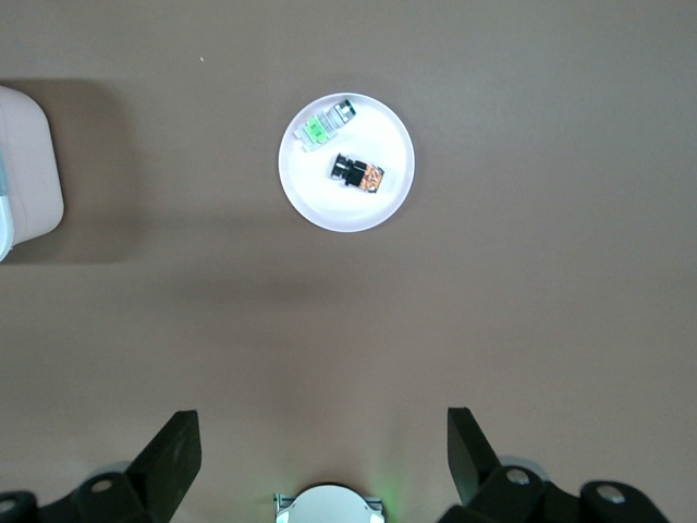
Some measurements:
[request] How far back from the lens is the spot at column 195, row 162? In meters, please. Return JSON.
[reply] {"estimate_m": 0.592}
[request] How far back from the lens is the spot at column 584, row 338? In meters, please. Return JSON.
[reply] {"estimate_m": 0.643}
[request] How far back from the lens is the spot at column 610, row 68? In meters, please. Return JSON.
[reply] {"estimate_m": 0.548}
[request] How far back from the lens is the spot at column 575, row 177? In meters, please. Return JSON.
[reply] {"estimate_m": 0.584}
[request] How far back from the lens is the spot at column 491, row 299? In meters, please. Return JSON.
[reply] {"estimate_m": 0.631}
[request] How far back from the lens is the spot at column 545, row 459? In meters, please. Return JSON.
[reply] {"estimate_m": 0.698}
